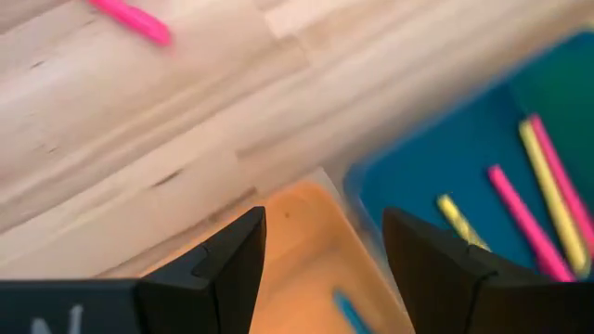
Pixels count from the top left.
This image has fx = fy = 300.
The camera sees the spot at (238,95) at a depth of 21.8 centimetres.
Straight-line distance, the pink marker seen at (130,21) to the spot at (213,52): 5.6 centimetres.
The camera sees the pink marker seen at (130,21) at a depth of 20.1 centimetres.
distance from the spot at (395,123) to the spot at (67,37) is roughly 24.0 centimetres
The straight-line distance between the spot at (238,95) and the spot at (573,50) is 28.1 centimetres.
